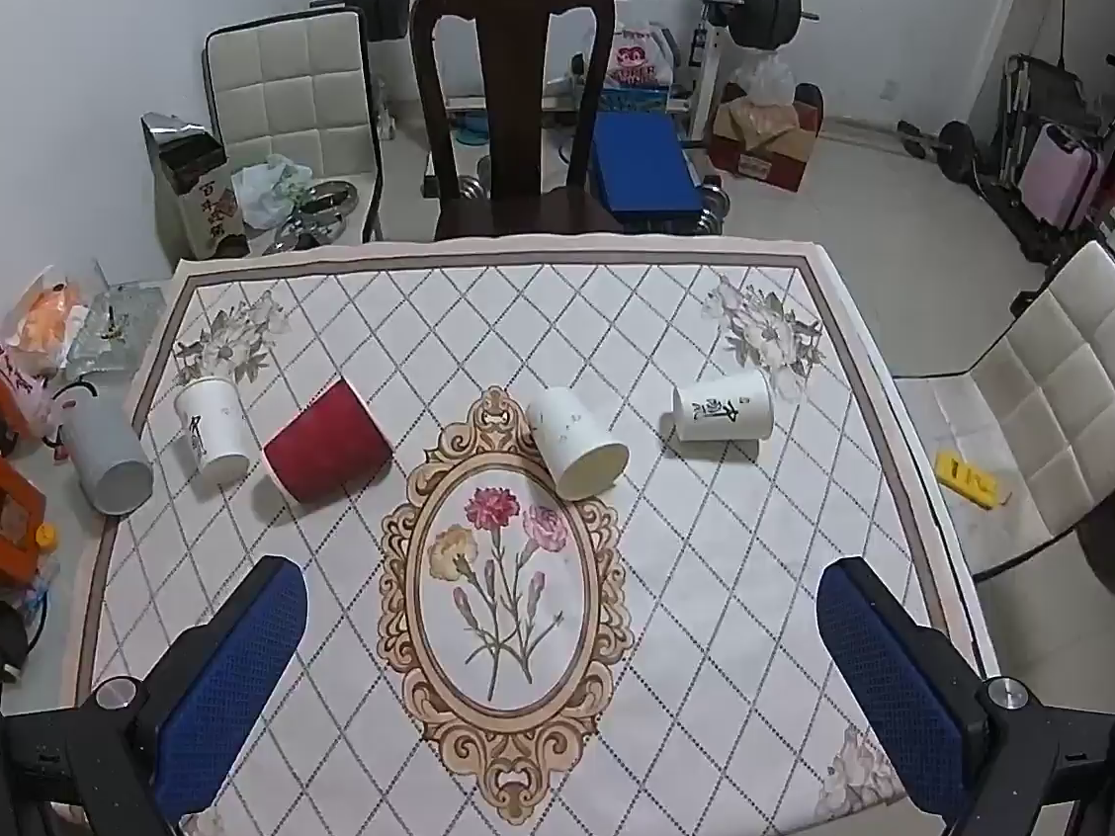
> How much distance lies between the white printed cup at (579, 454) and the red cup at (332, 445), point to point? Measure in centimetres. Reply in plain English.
Approximately 21.7 cm.
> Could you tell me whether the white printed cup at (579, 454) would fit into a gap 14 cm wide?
yep
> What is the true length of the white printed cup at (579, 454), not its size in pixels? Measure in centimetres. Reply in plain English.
Maybe 10.4 cm.
